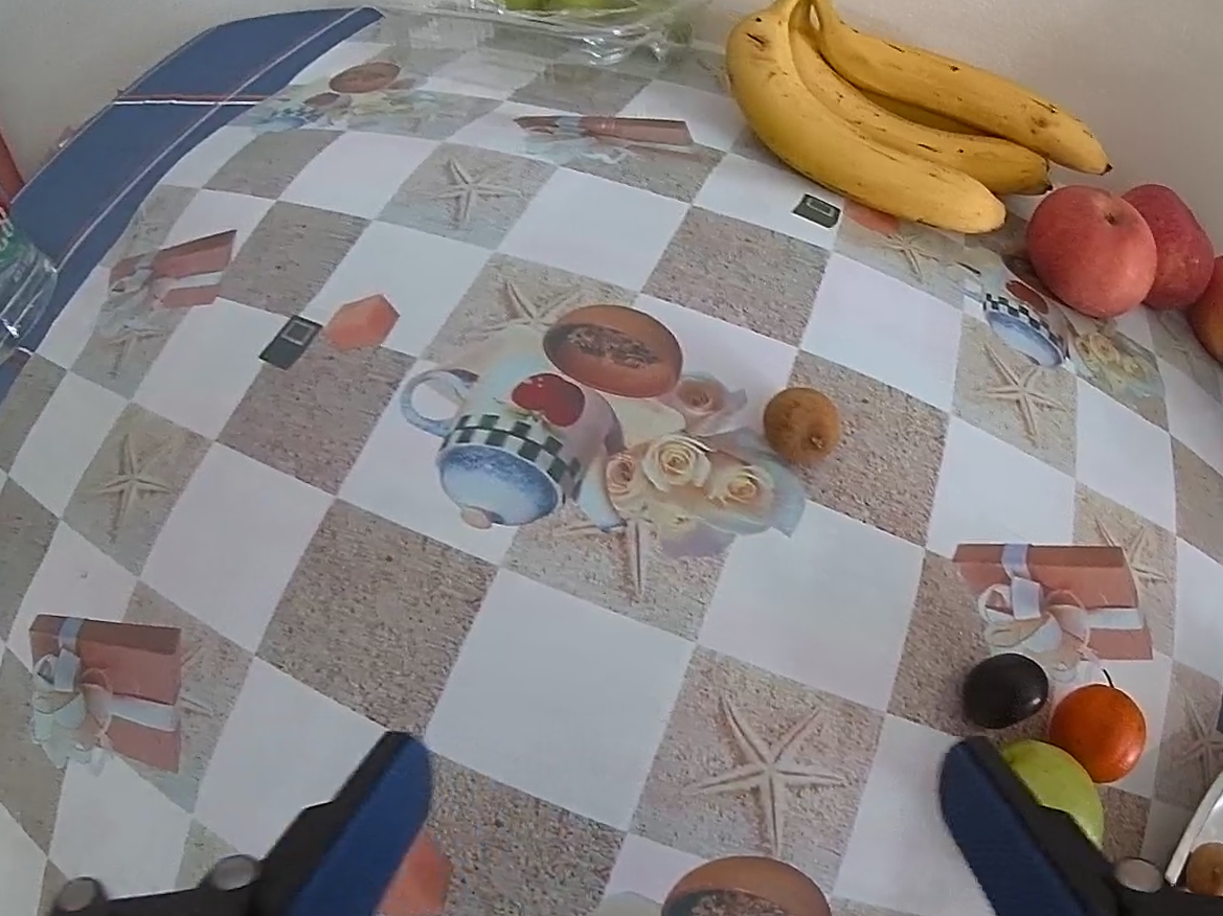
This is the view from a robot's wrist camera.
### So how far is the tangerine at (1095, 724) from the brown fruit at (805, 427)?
0.139 m

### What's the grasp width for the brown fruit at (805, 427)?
0.026 m

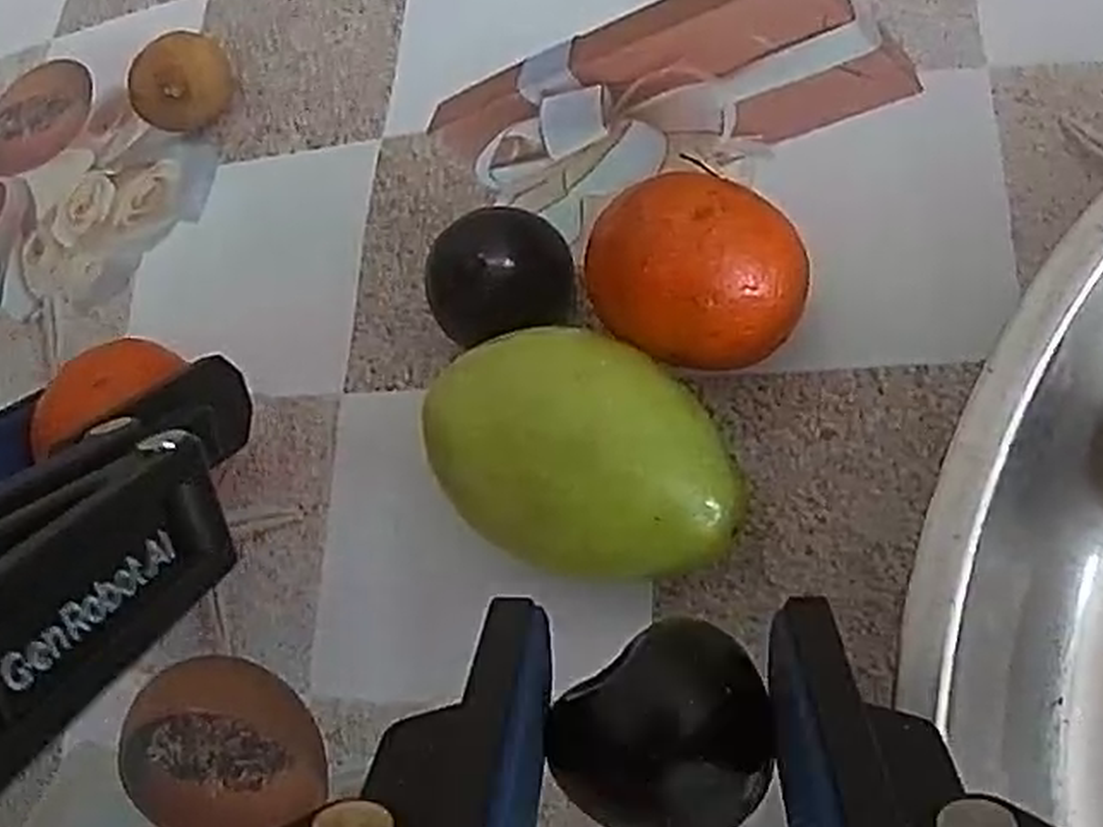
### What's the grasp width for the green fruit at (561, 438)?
0.036 m

